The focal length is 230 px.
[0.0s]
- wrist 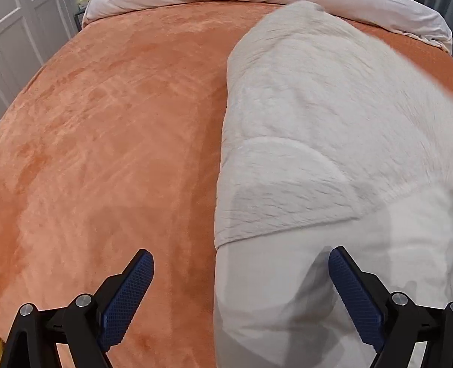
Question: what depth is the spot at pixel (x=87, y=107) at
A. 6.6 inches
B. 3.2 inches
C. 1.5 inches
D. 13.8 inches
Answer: D

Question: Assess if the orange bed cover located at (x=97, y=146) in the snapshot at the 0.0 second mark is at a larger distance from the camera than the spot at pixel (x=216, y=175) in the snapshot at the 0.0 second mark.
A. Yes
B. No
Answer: A

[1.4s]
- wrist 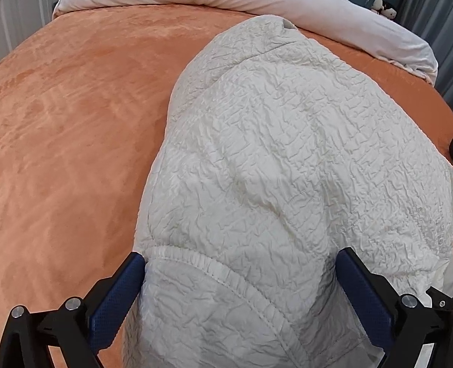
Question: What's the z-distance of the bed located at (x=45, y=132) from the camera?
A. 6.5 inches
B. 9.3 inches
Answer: B

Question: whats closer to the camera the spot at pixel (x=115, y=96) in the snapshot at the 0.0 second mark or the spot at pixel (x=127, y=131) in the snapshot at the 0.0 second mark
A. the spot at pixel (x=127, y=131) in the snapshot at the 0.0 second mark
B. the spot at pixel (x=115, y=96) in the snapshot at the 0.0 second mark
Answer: A

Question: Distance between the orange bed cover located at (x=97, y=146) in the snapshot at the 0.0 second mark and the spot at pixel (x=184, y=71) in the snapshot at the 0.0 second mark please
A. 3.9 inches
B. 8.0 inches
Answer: B

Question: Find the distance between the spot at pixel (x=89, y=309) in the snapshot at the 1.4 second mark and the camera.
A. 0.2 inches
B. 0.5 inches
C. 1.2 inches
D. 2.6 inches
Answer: D

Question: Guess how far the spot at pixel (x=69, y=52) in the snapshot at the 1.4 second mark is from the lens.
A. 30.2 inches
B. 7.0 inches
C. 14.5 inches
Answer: C

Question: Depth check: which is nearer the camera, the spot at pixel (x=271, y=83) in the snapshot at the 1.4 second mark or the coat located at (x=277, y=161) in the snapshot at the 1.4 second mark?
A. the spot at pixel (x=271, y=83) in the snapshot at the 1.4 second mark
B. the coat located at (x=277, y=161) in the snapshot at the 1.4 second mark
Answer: B

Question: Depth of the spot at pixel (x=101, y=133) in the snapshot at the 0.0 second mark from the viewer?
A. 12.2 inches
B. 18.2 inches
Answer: A

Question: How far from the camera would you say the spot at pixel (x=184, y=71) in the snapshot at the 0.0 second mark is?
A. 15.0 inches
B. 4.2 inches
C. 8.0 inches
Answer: A

